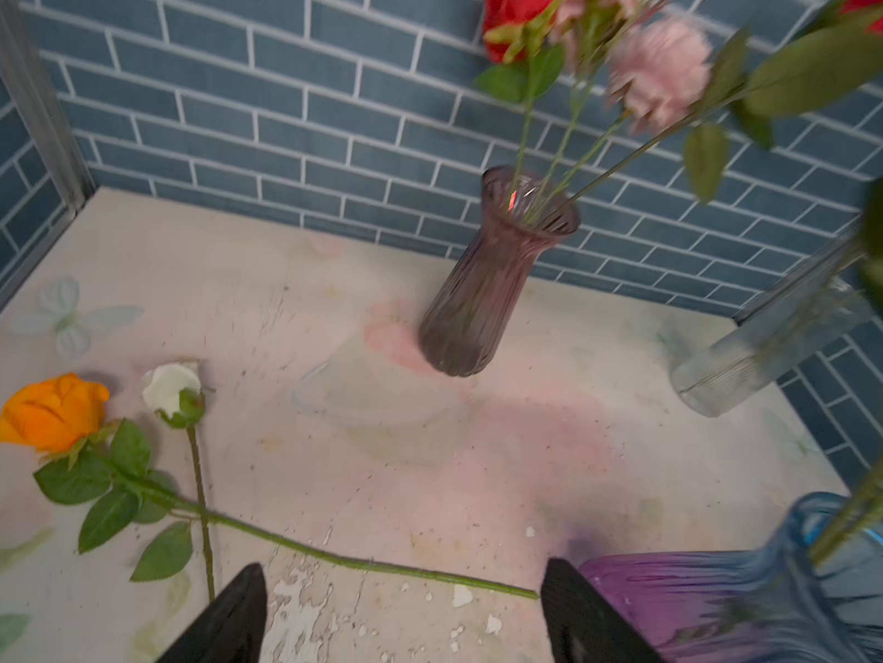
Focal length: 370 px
Input: Which edge of the pink rose at <658, 70>, right or left as the camera sees it, should a person grab to hold it at the end nearest the gripper?
Output: left
Input: If this photo were flipped top-to-bottom, would the pink rose at <658, 70> be to the right or left of the vase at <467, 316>?
Output: right
Input: If the camera moved only as far as the vase is away, would it still fall short of the pink rose at <658, 70>?
Output: no
